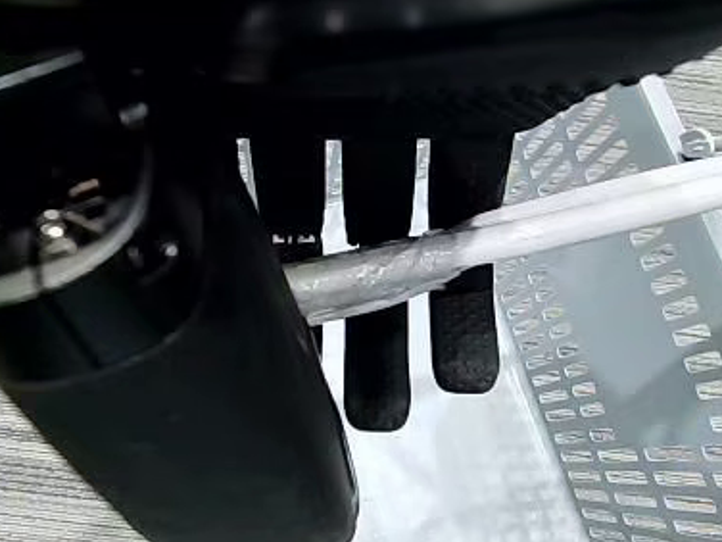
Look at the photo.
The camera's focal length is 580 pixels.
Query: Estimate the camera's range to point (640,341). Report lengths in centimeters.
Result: 29.9 cm
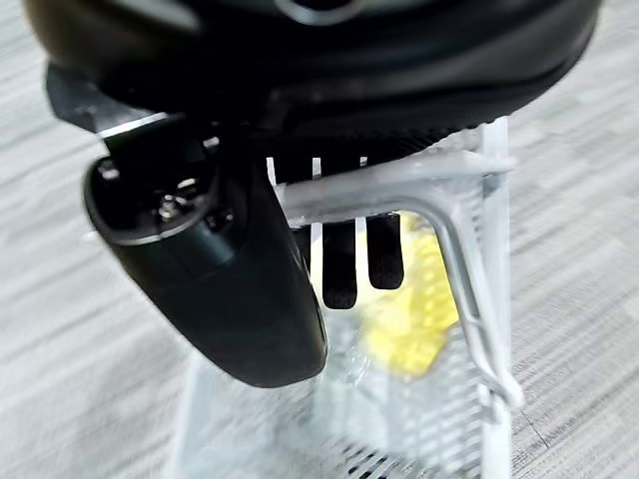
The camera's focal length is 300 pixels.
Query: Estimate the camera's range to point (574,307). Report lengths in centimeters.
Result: 59.3 cm
